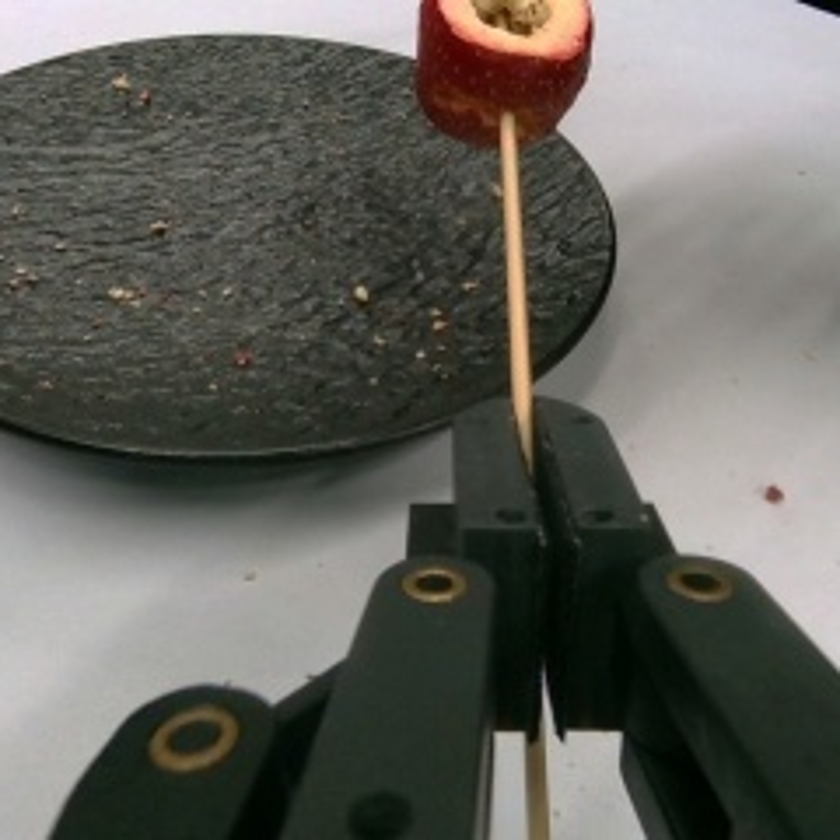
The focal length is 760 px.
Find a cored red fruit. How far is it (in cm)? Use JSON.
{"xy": [502, 47], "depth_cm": 14.8}
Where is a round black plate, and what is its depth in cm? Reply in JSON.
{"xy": [169, 239], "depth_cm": 21.8}
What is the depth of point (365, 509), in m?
0.175
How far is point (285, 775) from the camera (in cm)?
5.9
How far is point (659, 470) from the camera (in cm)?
19.3
